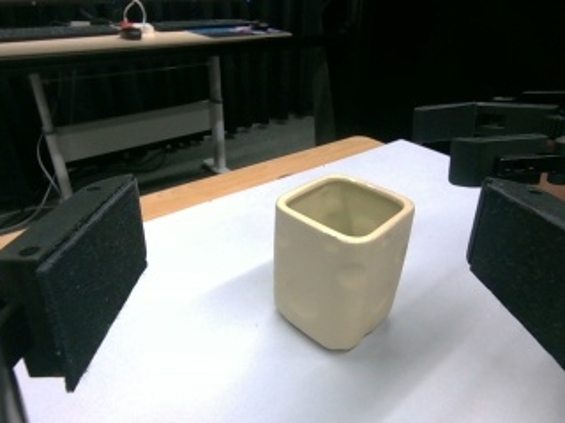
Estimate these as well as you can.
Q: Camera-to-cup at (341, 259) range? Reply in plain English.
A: The cup at (341, 259) has a depth from the camera of 10 in.
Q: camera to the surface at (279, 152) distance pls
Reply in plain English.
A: The depth at the surface at (279, 152) is 91 in.
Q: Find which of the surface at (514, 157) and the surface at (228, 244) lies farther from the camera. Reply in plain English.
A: For the surface at (514, 157) versus the surface at (228, 244), the deeper object is the surface at (228, 244).
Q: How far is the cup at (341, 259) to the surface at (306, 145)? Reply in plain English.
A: Going straight from the cup at (341, 259) to the surface at (306, 145) covers 87 in.
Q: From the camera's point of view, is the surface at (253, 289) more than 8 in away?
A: yes
